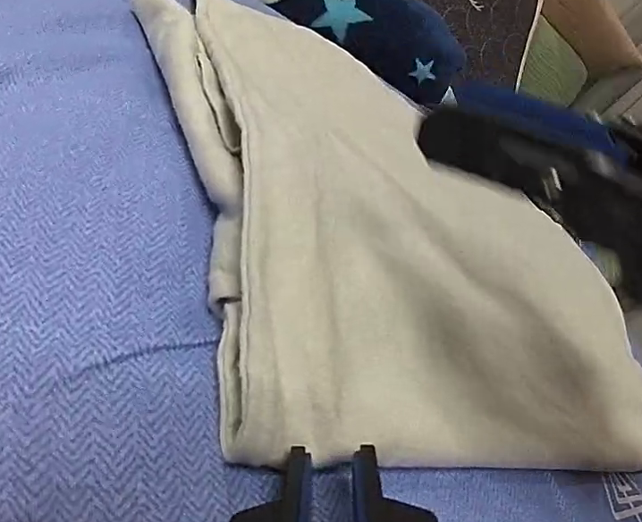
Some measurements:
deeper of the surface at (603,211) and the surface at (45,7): The surface at (45,7)
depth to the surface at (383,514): 9 cm
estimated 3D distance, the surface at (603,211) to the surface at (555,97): 169 cm
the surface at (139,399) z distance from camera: 11 cm
